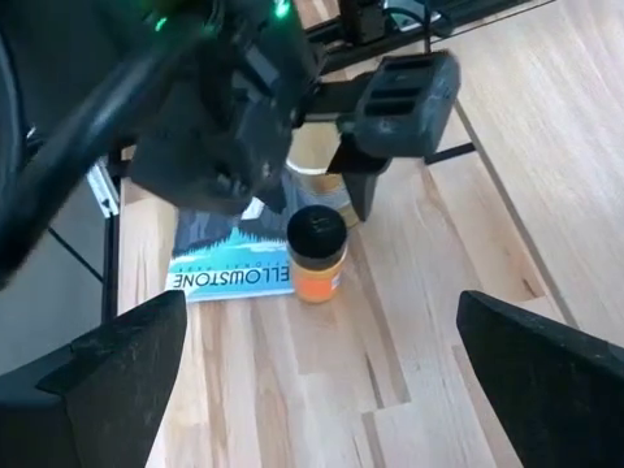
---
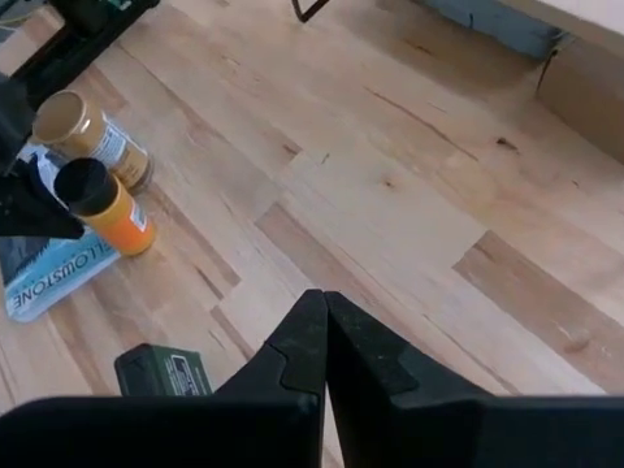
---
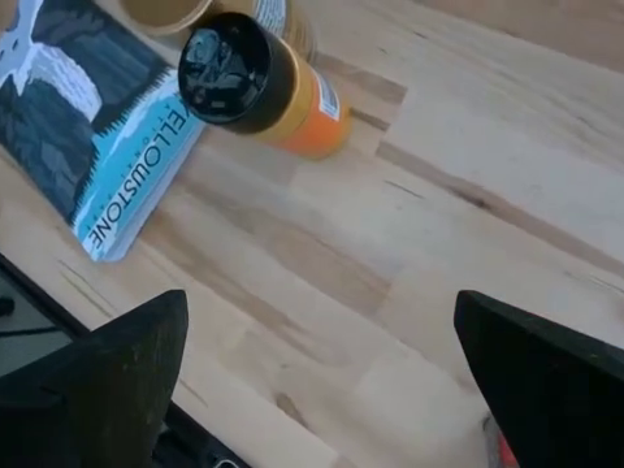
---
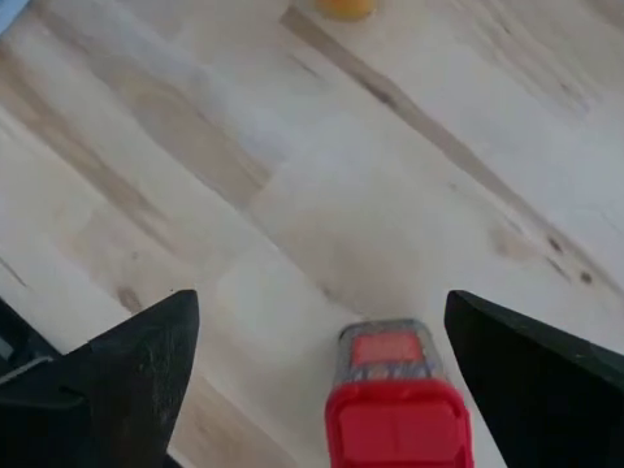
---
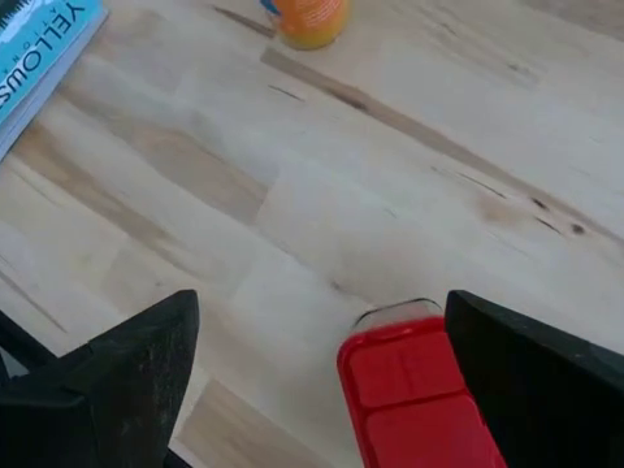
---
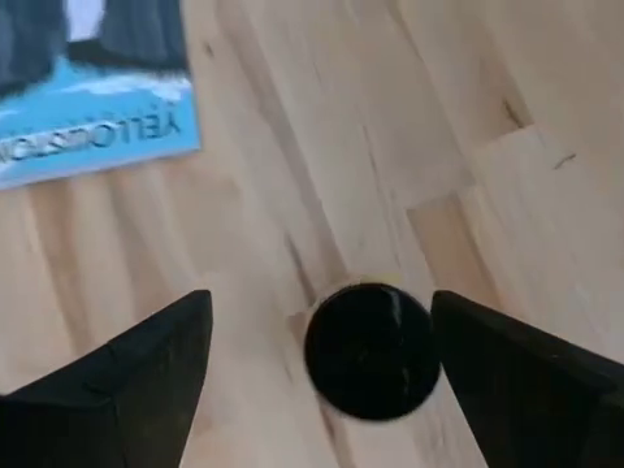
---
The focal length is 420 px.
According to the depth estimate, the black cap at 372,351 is 13.4 cm from the camera.
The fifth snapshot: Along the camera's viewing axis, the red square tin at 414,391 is 14.8 cm out.
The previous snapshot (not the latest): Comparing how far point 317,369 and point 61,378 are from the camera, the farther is point 317,369.
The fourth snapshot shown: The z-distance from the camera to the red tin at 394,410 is 14.2 cm.
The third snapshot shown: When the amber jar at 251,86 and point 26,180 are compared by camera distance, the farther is point 26,180.
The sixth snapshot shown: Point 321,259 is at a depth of 25.0 cm.
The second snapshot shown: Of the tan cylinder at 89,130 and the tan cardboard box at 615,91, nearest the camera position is the tan cardboard box.
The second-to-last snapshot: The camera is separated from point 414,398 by 14.8 cm.
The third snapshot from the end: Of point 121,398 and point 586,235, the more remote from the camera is point 586,235.
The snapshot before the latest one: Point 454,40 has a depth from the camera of 23.3 cm.
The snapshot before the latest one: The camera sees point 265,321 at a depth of 24.3 cm.
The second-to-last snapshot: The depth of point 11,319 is 27.8 cm.
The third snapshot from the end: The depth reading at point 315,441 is 23.2 cm.
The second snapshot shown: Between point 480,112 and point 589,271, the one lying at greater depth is point 480,112.
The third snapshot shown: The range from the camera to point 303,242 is 27.6 cm.
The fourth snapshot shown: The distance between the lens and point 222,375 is 23.6 cm.
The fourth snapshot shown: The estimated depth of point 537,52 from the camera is 20.2 cm.
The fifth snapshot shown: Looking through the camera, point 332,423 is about 23.3 cm away.
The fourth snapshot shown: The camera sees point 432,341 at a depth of 20.3 cm.
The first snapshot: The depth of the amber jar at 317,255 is 30.2 cm.
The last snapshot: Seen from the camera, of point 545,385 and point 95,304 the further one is point 95,304.
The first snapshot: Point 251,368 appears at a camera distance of 38.5 cm.
